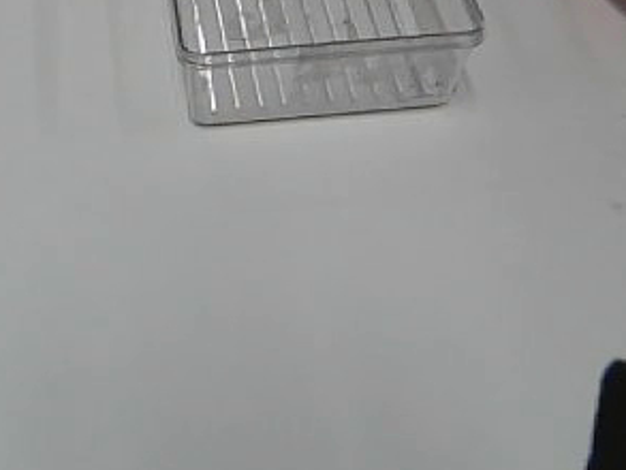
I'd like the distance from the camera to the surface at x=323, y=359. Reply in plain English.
The surface at x=323, y=359 lies at roughly 40.9 cm from the camera.
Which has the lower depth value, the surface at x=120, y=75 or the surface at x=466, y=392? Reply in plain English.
Between the surface at x=120, y=75 and the surface at x=466, y=392, the one that comes first in depth is the surface at x=466, y=392.
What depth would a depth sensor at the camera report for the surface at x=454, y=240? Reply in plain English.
The camera is separated from the surface at x=454, y=240 by 45.0 cm.
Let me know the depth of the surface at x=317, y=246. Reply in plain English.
The surface at x=317, y=246 lies at roughly 44.2 cm from the camera.
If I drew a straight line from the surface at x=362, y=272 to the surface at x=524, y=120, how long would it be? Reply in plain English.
Between the surface at x=362, y=272 and the surface at x=524, y=120, the distance is 11.8 cm.
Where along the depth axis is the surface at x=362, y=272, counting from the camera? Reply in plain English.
The estimated depth of the surface at x=362, y=272 from the camera is 43.6 cm.
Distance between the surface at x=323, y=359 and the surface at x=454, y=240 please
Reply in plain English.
A straight line from the surface at x=323, y=359 to the surface at x=454, y=240 would be 8.2 cm long.
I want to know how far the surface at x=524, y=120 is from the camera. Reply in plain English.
In this image, the depth of the surface at x=524, y=120 is roughly 49.6 cm.
